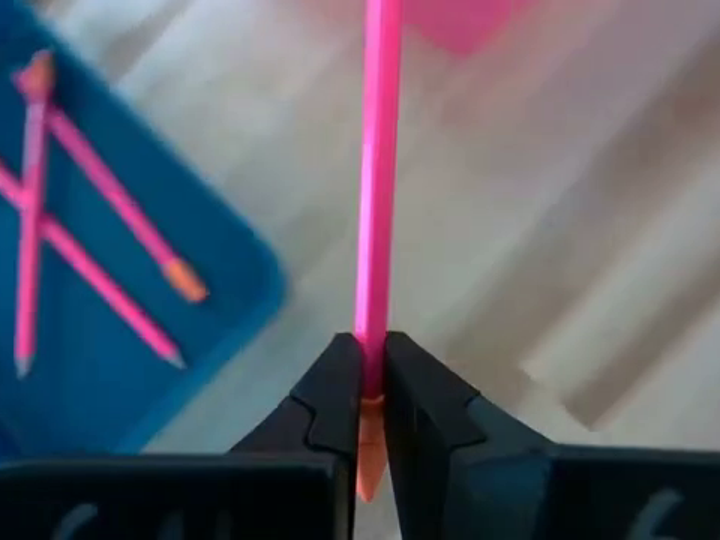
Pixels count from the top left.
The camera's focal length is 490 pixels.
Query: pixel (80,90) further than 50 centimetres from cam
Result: nope
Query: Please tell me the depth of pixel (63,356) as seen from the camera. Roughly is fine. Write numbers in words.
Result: twenty-five centimetres
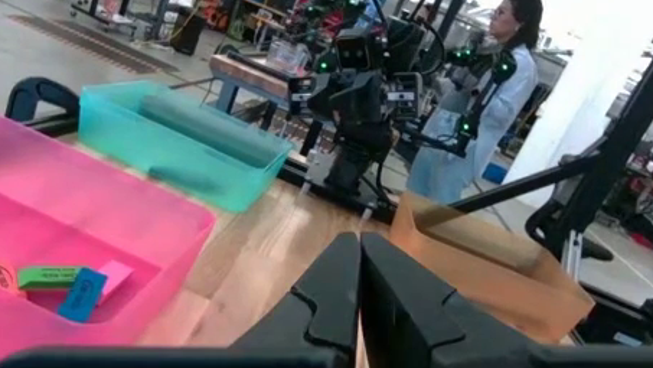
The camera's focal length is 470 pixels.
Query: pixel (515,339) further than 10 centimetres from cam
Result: nope
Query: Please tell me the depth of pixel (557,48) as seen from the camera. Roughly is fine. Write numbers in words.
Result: four hundred seventy centimetres
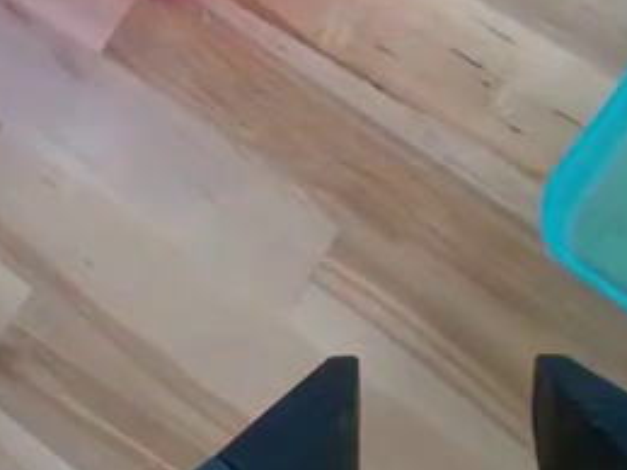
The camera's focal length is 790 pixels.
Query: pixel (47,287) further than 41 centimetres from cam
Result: nope
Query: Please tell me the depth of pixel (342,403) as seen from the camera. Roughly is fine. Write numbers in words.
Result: nine centimetres
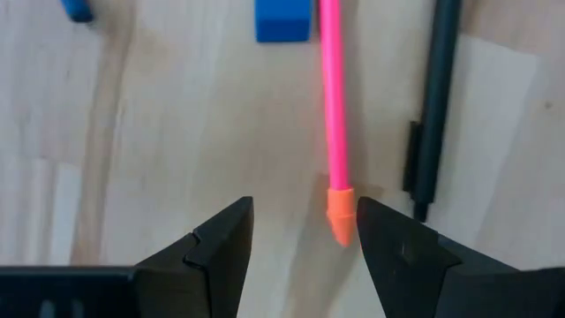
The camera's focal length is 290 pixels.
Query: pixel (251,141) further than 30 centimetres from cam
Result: nope
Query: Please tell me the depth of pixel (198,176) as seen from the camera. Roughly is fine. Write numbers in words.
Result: twelve centimetres
